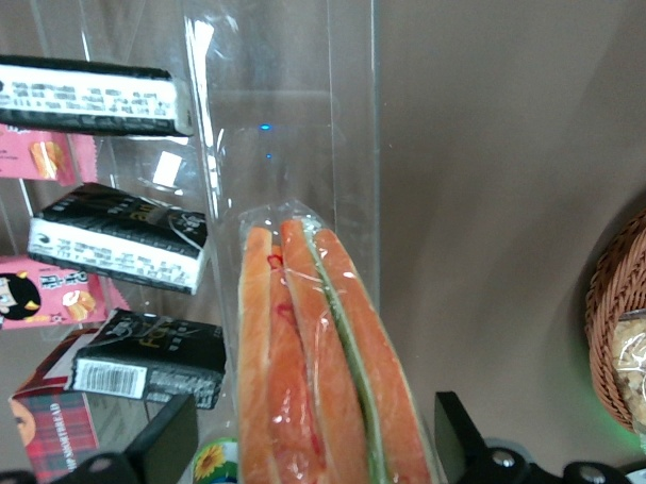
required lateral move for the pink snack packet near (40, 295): Left
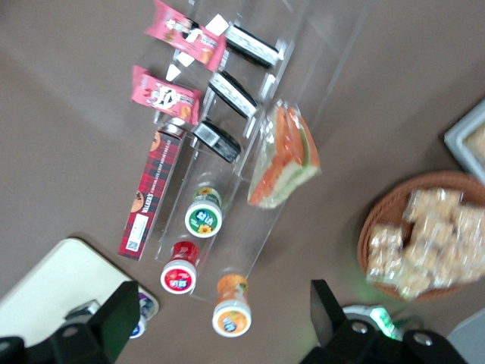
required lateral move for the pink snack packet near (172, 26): Left
